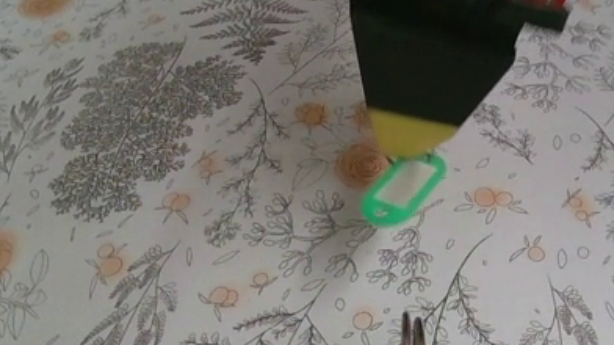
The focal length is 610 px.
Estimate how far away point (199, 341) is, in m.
0.273
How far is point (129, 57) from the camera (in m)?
0.409
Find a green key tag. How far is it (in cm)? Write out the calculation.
Position in the image: (403, 188)
Opposite edges: (386, 171), (421, 204)
Span in the image = √((421 − 386)² + (204 − 171)²) = 48 px
True span ≈ 2.0 cm
Distance = focal length × true span / span in the image = 610 × 2.0 / 48 = 25.4 cm
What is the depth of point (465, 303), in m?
0.280
